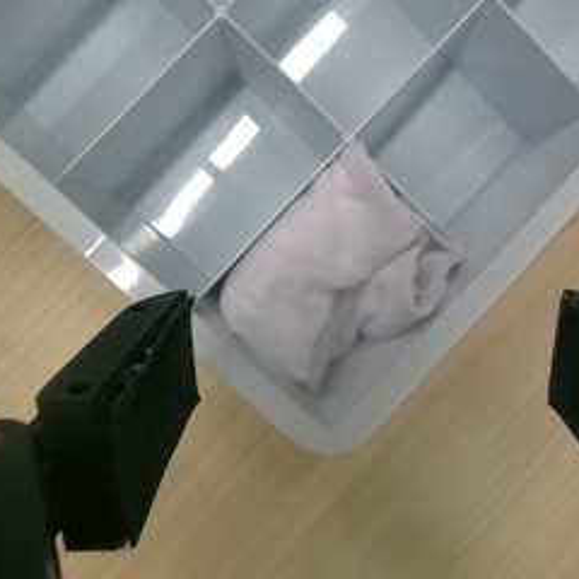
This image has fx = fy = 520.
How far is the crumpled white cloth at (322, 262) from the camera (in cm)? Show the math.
Physical size ≈ 5.6 cm
Endpoints: (279, 219), (395, 335)
Apparent size = √((395 − 279)² + (335 − 219)²) = 164 px
Distance = focal length × physical size / apparent size = 520 × 5.6 / 164 = 17.8 cm
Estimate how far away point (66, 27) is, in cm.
21.2
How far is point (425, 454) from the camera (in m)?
0.244
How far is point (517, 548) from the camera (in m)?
0.252
